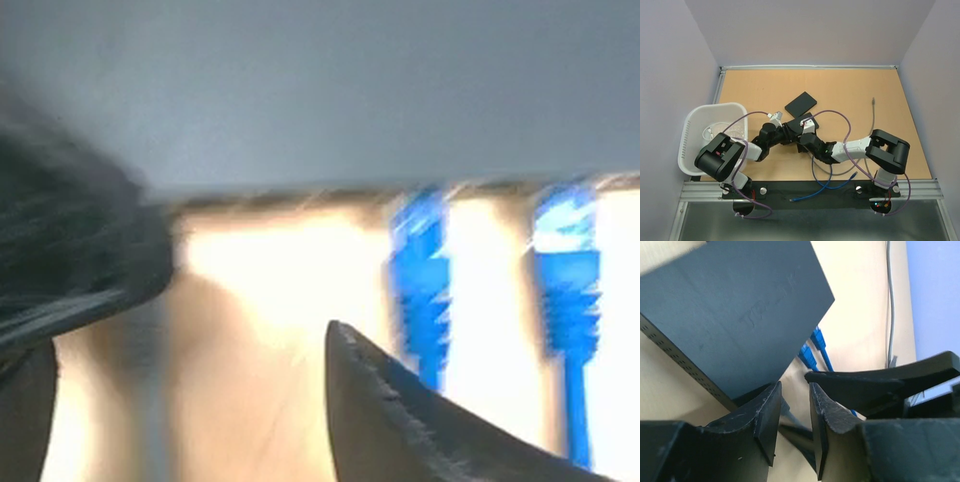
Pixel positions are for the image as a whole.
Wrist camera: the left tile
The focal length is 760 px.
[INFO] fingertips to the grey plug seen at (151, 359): 2.2 cm
